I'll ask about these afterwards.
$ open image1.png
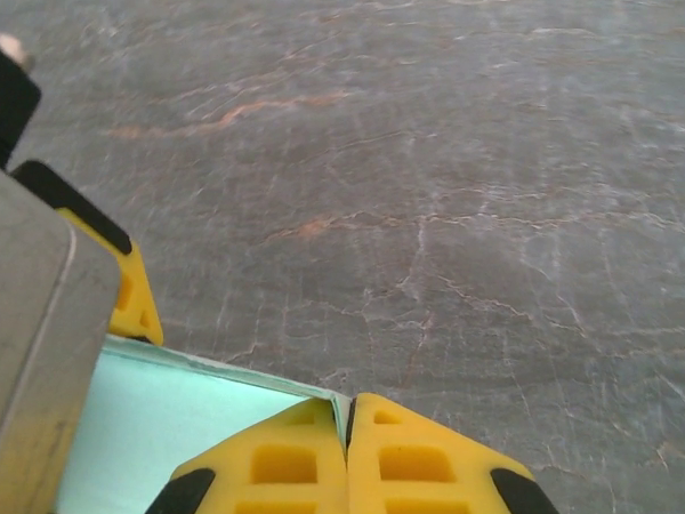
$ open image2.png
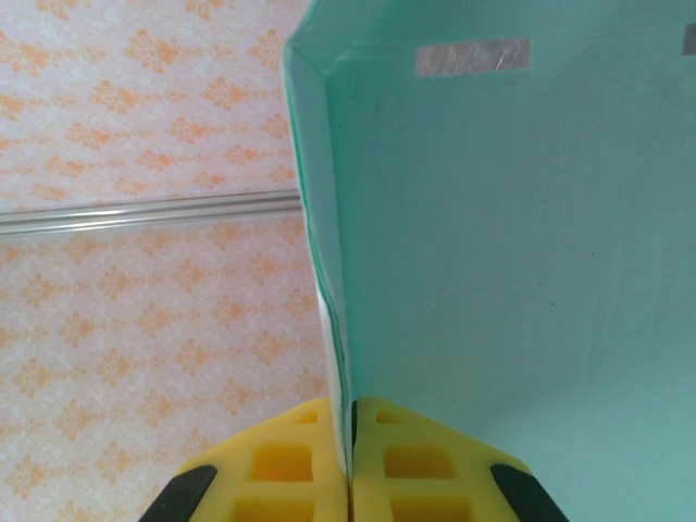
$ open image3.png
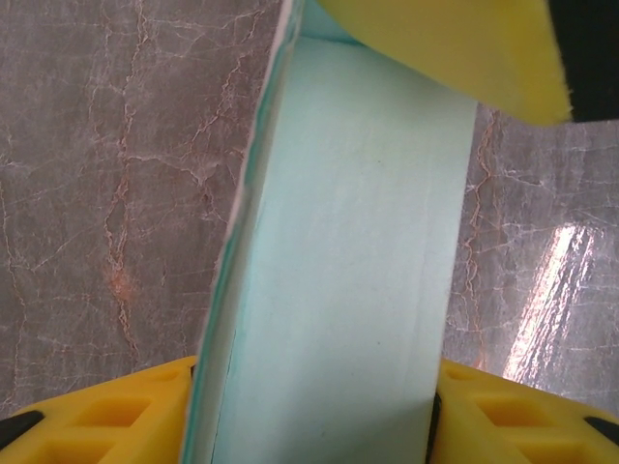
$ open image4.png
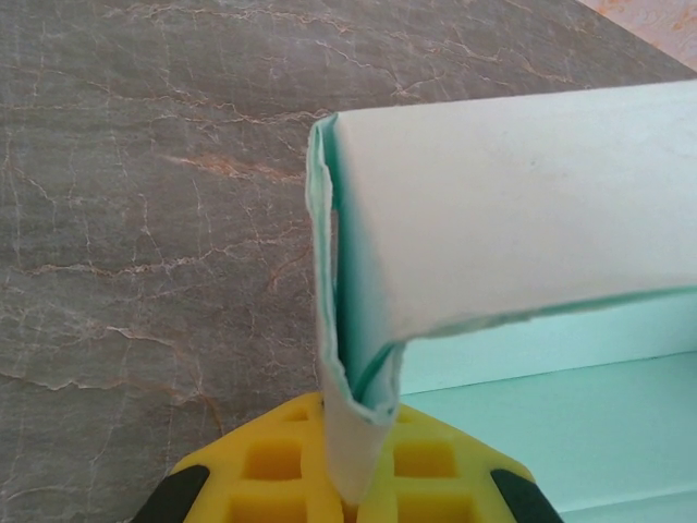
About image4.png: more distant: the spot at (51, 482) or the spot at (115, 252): the spot at (115, 252)
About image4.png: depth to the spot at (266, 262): 0.191 meters
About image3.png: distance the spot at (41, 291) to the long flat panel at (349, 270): 0.179 meters
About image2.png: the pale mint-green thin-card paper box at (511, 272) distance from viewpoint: 0.134 meters
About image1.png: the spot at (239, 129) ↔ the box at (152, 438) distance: 0.231 meters
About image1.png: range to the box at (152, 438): 0.112 meters
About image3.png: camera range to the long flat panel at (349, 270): 0.066 meters
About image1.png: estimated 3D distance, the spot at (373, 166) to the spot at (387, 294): 0.084 meters
